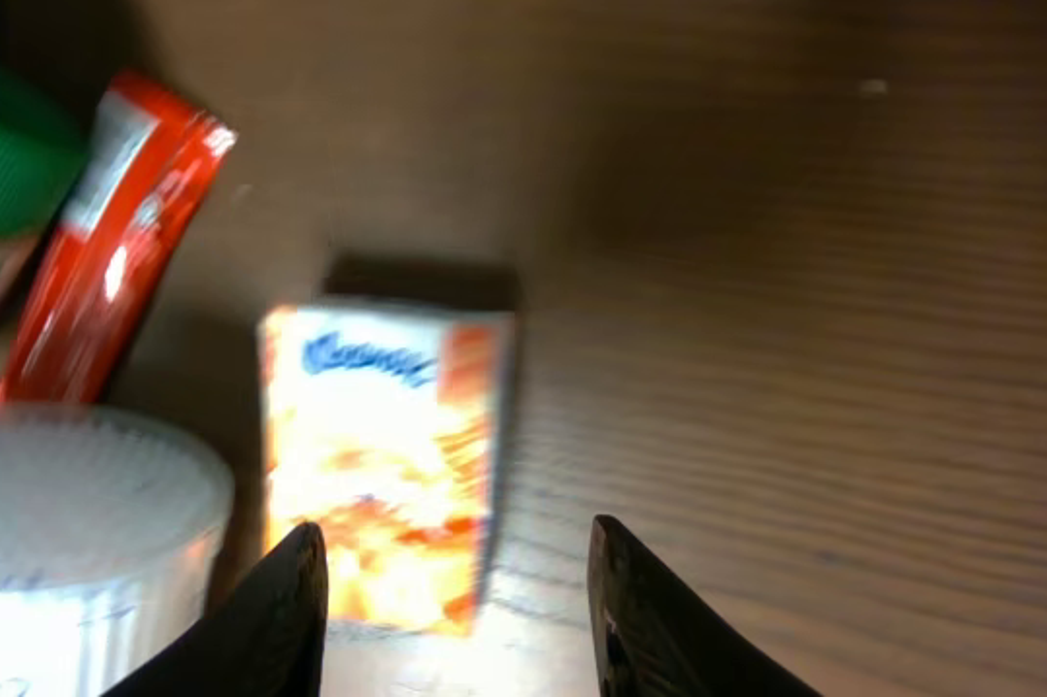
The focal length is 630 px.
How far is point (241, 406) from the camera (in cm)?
17.3
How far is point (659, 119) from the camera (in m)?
0.144
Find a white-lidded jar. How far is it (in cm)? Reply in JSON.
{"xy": [32, 515], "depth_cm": 12.6}
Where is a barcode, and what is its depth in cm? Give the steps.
Location: (127, 123)
Opposite edges: (64, 222), (133, 105)
Size in the image = sqrt((133 - 64)^2 + (222 - 105)^2) = 136 px
Actual size ≈ 3.4 cm
Depth = focal length * actual size / size in the image = 630 * 3.4 / 136 = 15.8 cm
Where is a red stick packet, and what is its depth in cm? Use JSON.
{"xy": [162, 144], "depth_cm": 15.8}
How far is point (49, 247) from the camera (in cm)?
16.2
